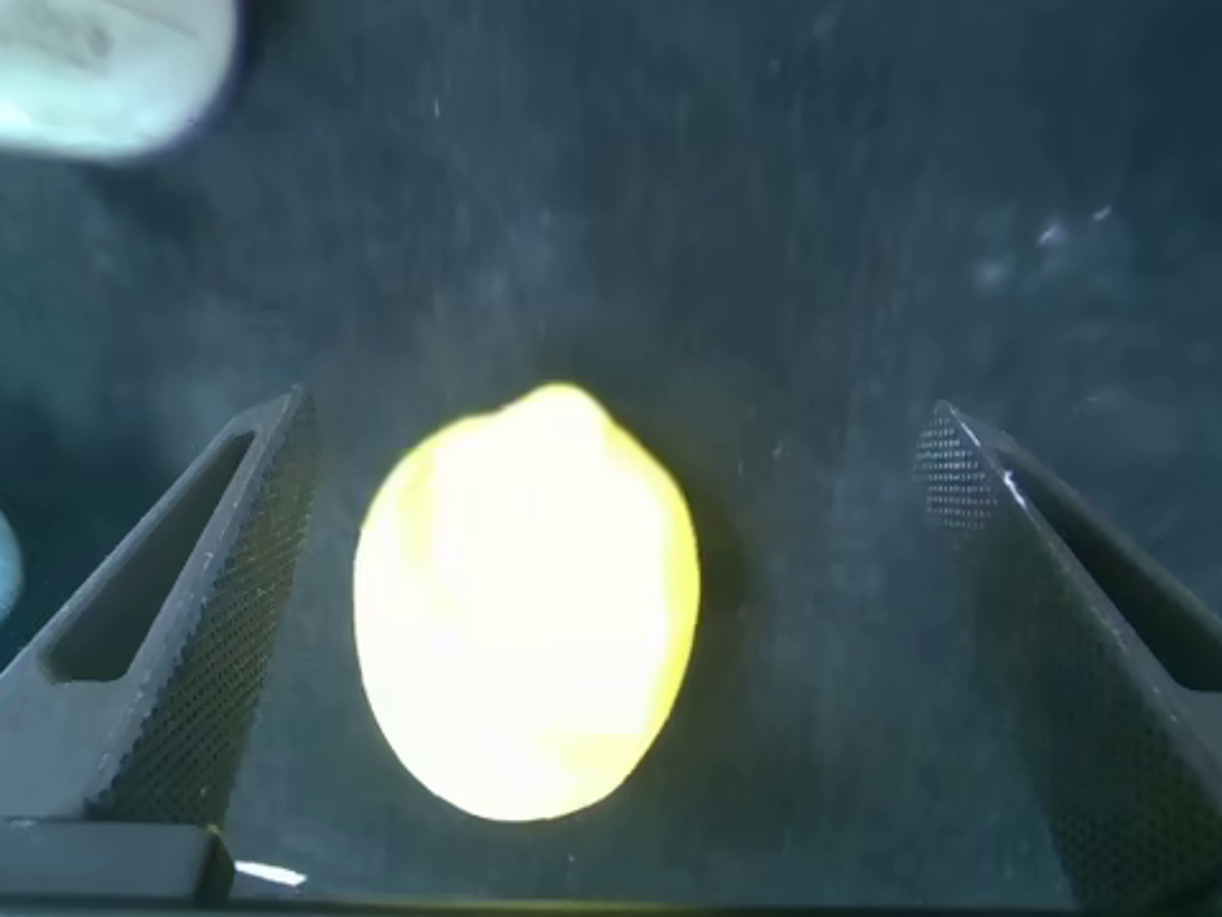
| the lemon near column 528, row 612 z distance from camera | 13.9 cm |
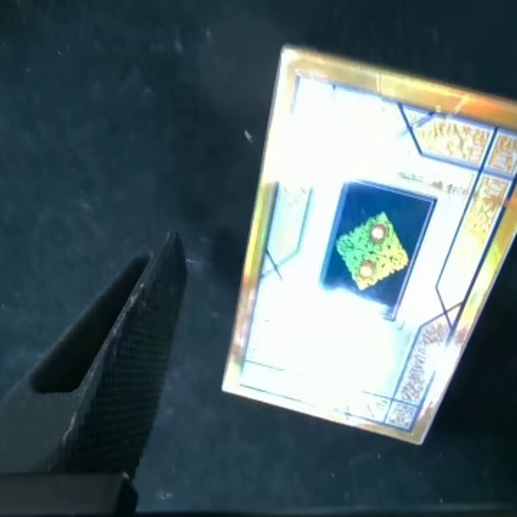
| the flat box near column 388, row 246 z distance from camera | 11.0 cm |
